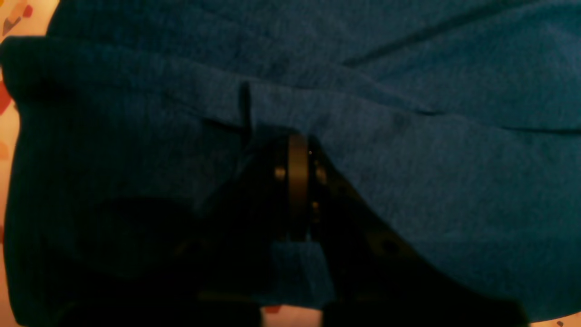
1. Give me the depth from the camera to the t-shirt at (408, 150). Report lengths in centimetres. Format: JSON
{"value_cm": 12.7}
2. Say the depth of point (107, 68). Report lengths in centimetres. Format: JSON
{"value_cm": 9.6}
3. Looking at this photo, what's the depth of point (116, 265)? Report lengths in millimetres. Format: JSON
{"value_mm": 101}
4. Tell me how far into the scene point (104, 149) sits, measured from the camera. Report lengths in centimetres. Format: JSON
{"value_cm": 10.1}
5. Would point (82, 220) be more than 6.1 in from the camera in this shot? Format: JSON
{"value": false}
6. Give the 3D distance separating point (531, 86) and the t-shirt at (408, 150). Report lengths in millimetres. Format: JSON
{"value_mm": 83}
